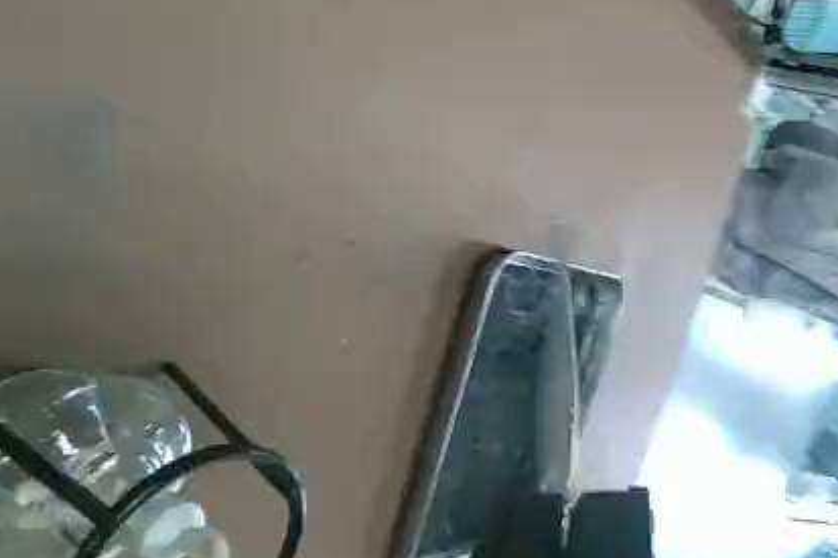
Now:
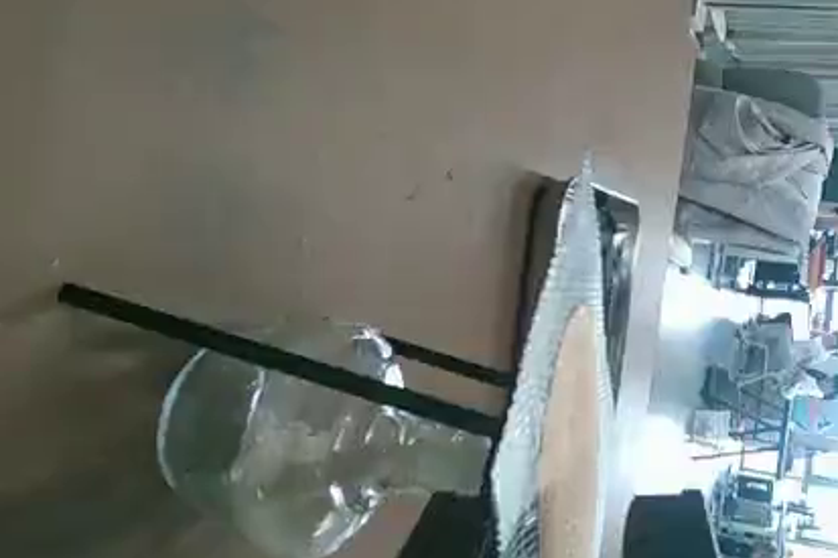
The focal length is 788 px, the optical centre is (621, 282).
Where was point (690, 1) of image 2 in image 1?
[746, 81]
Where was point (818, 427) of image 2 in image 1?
out of view
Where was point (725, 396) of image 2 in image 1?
[833, 463]
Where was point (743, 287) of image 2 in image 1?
out of view
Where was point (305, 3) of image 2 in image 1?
[168, 99]
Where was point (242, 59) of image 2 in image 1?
[83, 147]
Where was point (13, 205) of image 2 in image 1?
out of view
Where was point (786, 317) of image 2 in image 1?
out of view
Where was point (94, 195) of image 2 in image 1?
out of view
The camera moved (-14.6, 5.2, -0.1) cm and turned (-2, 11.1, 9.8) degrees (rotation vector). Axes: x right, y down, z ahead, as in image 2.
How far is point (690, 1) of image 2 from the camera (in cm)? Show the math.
In image 1: (746, 81)
Lens distortion: small
Without the rotation = (746, 81) rotated by (2, -11.1, -9.8) degrees = (555, 48)
Disparity in x = 555 - 690 = -135 px
Pixels from centre = 555 - 621 = -66 px
Depth = (focal length * move right - pixels from centre * move ahead) / disparity = (788 * (-14.6) - (-66) * (-0.1)) / (-135) = (-11504.8 - 6.6) / (-135) = -11511.4 / (-135) = 85.3 cm
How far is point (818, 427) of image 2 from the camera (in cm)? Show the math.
In image 1: out of view, so can't triangulate
Depth by eye: about 590.1 cm
